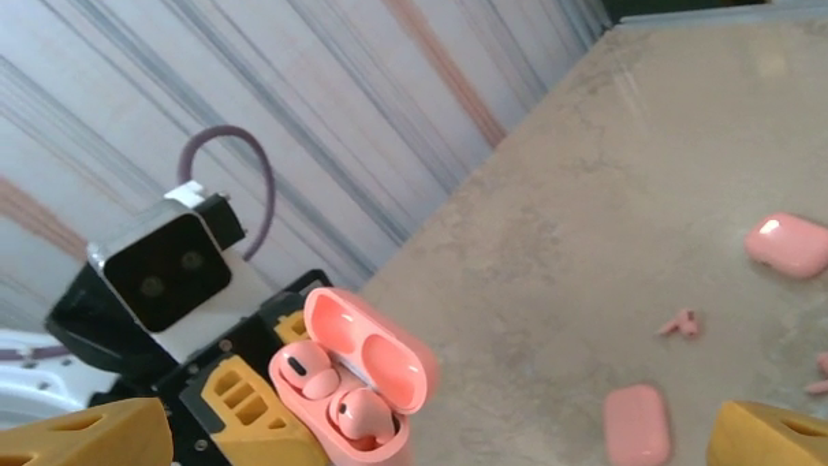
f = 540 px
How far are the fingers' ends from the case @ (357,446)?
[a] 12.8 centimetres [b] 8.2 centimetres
b
